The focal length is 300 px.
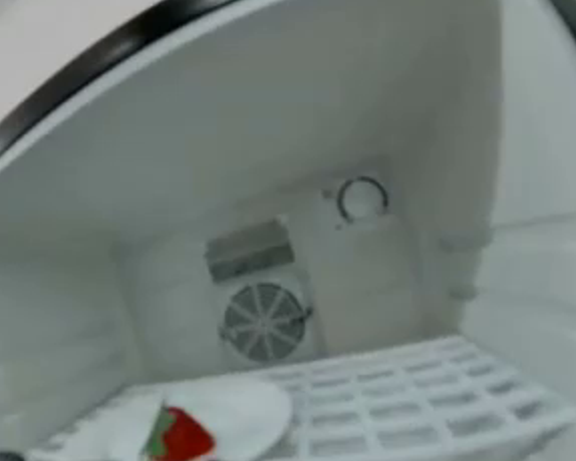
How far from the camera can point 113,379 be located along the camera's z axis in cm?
25.6

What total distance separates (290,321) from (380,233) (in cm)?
11.7

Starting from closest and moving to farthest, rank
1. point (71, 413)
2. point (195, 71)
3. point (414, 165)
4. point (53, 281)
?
point (195, 71) < point (71, 413) < point (53, 281) < point (414, 165)

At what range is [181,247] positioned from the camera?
0.313m

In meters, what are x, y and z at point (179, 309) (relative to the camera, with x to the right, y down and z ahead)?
(-0.113, 0.083, 0.305)

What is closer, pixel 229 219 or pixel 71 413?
pixel 71 413

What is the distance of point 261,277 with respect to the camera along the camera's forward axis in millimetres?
303

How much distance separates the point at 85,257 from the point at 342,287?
10.47 inches

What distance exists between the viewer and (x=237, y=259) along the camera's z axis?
0.308 metres

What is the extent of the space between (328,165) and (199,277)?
16.6 cm

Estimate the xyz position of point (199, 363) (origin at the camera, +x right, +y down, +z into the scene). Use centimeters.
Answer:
(-8.8, 14.2, 29.6)

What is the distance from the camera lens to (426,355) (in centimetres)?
23.7

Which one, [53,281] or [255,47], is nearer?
[255,47]

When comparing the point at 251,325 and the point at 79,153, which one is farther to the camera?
the point at 251,325

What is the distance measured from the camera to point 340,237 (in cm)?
30.6

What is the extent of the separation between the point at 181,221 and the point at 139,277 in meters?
0.082

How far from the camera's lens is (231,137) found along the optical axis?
0.197 metres

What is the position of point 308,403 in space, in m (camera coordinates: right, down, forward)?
(0.020, 0.111, 0.186)

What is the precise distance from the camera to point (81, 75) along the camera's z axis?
11.6cm

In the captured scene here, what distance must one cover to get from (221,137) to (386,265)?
19.1 cm

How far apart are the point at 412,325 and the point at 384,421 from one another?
0.157 metres

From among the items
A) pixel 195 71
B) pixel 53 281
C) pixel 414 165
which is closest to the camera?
pixel 195 71

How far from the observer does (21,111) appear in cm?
11.7
